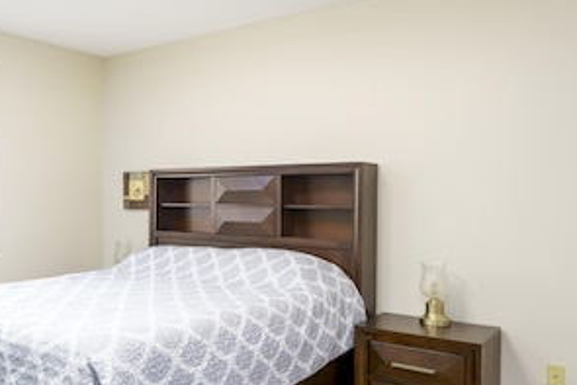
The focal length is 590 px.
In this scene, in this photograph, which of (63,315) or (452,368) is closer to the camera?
(63,315)

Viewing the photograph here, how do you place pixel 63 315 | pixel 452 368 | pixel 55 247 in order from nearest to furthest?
1. pixel 63 315
2. pixel 452 368
3. pixel 55 247

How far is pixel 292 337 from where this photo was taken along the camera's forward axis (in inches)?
106

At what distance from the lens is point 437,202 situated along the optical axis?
11.2 feet

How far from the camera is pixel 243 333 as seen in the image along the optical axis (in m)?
2.37

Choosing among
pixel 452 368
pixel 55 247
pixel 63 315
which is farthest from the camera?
pixel 55 247

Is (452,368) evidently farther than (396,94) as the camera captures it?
No

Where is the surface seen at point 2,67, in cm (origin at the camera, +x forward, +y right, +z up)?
(380, -198, 87)

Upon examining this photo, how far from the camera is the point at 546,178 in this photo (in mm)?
3147

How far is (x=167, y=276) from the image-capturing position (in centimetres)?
342

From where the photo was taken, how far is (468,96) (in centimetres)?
333

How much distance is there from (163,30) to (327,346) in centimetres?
240

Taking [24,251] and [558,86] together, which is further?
[24,251]

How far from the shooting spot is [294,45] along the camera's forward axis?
12.5 feet

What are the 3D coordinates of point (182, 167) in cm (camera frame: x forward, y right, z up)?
(424, -78, 19)

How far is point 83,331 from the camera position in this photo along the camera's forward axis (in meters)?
1.89

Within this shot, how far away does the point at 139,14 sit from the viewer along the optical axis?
3.64 meters

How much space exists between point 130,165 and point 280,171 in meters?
1.49

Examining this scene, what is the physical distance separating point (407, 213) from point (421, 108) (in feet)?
1.93

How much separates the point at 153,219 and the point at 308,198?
3.82 ft

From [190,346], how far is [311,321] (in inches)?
36.6

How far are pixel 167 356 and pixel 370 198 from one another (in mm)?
1822

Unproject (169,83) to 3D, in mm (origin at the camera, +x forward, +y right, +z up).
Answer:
(4336, -906, 822)
